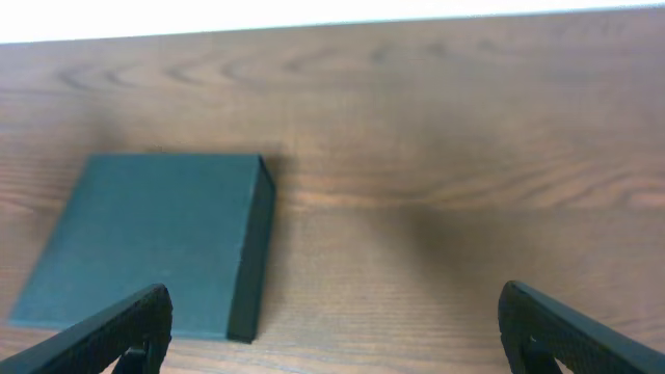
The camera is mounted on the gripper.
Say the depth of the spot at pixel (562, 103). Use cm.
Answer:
45.3
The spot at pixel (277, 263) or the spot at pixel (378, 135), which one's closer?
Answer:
spot at pixel (277, 263)
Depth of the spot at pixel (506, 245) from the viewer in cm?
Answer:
37.2
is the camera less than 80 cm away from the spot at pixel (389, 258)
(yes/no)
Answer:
yes
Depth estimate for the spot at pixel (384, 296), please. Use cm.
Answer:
35.9
